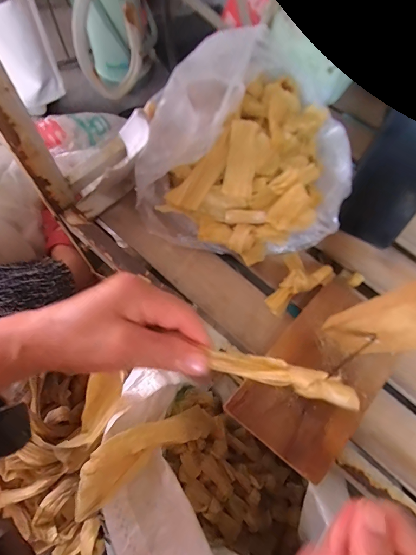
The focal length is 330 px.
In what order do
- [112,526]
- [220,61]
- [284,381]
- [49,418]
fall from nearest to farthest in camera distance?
[284,381], [112,526], [220,61], [49,418]

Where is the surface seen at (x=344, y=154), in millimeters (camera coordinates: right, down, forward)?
(156, -140, 378)

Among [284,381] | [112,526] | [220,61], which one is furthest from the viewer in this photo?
[220,61]

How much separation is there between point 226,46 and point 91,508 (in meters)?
0.480

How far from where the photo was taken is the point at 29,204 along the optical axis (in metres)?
0.604

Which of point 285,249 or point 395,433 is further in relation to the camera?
point 285,249

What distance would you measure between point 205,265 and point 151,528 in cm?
25.6

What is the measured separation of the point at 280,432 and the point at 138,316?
18.0 cm

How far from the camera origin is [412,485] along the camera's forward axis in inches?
11.62

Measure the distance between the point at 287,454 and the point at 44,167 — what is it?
360 mm

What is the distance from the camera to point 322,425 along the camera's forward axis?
0.302 m

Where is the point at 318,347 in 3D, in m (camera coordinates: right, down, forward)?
(0.110, 0.069, 0.329)

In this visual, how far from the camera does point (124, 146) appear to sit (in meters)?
0.408

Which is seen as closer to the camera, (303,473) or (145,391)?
(303,473)

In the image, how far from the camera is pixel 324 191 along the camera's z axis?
14.42 inches

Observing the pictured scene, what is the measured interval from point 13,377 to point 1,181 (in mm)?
486

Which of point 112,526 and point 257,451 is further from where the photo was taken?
point 257,451

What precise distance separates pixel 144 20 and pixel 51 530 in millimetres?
1087

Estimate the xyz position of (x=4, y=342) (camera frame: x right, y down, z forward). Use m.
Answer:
(-0.124, 0.040, 0.202)

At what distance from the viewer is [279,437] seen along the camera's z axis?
0.297 meters

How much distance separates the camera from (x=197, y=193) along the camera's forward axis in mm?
361

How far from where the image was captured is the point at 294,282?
1.133 ft

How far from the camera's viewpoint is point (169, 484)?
0.987 feet
